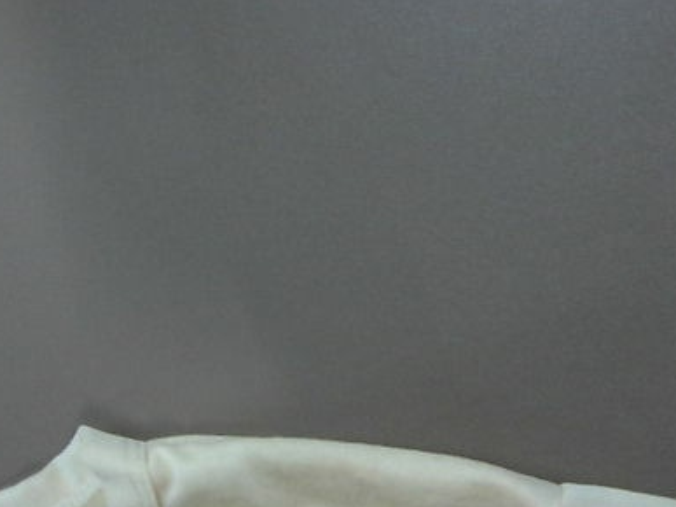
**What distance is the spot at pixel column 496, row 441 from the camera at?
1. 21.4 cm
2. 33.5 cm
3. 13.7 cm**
1

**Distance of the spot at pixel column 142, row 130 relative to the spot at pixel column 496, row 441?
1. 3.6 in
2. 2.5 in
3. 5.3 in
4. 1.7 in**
3

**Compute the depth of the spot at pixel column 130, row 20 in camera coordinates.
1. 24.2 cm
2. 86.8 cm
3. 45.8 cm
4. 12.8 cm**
1

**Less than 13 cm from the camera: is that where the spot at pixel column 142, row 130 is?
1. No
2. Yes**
1

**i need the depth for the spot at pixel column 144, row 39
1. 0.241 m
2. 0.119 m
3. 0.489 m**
1

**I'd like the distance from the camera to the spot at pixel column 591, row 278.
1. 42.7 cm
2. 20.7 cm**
2

